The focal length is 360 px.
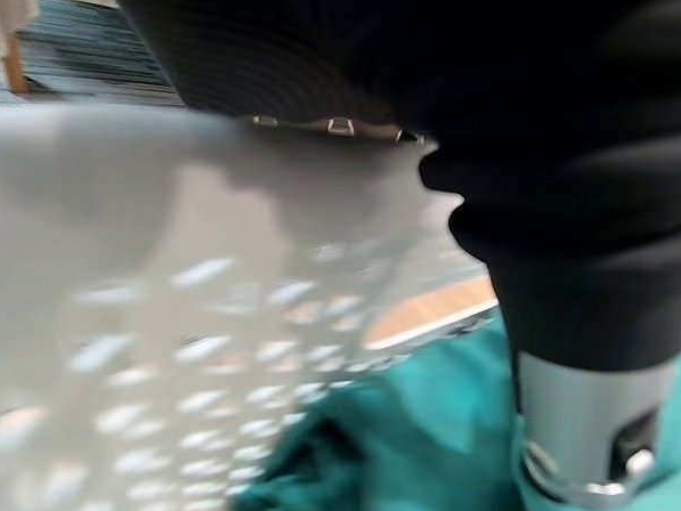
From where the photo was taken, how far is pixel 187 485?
11.9 centimetres

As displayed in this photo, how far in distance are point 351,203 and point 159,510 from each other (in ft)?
0.397

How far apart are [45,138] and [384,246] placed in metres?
0.069

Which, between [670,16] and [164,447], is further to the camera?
[164,447]

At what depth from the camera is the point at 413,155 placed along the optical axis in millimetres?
77

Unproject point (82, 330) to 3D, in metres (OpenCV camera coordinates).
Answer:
(-0.049, 0.015, 0.069)

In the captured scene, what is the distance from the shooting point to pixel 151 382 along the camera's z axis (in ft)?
0.281

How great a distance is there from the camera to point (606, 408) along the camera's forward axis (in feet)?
0.186

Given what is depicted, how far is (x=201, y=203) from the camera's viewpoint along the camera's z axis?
68 millimetres

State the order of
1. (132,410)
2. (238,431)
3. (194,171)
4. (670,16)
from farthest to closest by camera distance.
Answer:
(238,431), (132,410), (194,171), (670,16)

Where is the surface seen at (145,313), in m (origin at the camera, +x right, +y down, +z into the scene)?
(-0.040, 0.012, 0.074)

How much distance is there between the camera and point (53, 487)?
8.8 centimetres

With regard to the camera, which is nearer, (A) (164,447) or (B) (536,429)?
(B) (536,429)

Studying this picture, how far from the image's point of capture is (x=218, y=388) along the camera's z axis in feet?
0.319

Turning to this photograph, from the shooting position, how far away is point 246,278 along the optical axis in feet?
0.267

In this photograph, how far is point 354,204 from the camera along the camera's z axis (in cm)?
8.2

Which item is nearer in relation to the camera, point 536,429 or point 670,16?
point 670,16

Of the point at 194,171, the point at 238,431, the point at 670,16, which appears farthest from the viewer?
the point at 238,431

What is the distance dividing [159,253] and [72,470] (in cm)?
6.7

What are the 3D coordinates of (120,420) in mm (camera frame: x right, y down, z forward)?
(-54, 41, 88)

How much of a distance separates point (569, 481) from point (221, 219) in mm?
88

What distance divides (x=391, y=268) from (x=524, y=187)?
0.188ft
